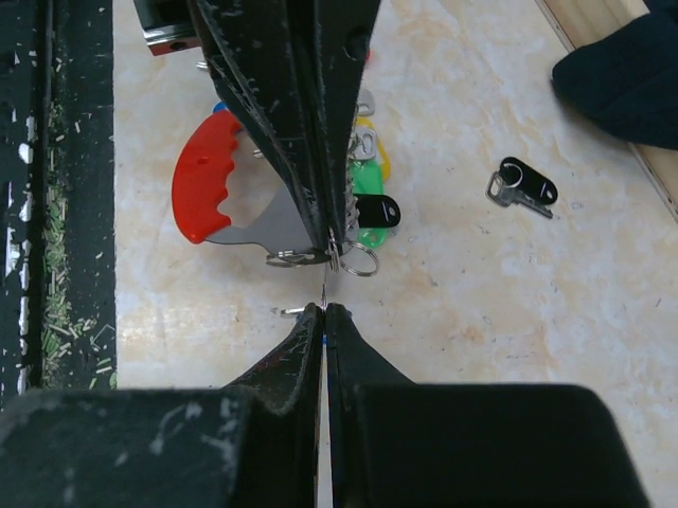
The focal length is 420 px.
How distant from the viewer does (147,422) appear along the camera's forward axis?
0.105ft

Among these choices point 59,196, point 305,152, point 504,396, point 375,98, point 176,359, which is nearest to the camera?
point 504,396

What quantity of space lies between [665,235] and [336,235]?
0.293m

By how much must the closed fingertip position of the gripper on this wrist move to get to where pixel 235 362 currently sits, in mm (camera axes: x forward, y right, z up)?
(81, -54, -38)

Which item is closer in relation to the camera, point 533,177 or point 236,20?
point 236,20

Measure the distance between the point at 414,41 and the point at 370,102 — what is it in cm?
6.6

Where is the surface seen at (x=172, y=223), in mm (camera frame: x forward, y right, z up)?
(240, -96, 19)

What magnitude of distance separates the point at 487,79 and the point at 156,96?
0.768 ft

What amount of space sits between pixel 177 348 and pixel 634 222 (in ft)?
1.082

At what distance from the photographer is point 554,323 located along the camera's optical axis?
0.907ft

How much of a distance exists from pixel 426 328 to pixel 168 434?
23.7 cm

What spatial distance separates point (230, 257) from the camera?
24.2 centimetres

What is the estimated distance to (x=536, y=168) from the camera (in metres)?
0.301

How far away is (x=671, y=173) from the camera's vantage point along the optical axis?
12.02 inches

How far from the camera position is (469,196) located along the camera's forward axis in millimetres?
285

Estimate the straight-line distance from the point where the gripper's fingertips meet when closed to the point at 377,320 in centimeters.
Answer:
10.8

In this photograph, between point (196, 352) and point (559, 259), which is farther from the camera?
point (559, 259)

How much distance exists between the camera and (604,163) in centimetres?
31.5

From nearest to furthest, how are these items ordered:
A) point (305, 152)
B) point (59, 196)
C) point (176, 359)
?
1. point (305, 152)
2. point (176, 359)
3. point (59, 196)

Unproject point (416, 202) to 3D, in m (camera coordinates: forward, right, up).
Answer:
(0.275, 0.052, 0.036)

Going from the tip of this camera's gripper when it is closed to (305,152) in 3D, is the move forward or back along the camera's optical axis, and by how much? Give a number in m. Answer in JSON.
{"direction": "back", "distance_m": 0.018}

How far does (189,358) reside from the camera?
0.226m

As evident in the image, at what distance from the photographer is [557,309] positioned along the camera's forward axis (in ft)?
0.916

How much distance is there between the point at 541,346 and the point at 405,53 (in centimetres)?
22.5

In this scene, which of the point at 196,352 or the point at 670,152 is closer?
the point at 196,352

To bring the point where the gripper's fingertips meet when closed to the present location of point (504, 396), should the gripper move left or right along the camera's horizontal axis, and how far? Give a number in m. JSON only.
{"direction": "right", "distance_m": 0.017}

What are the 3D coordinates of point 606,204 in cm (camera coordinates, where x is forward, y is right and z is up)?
(30.7, 20.0, 3.9)
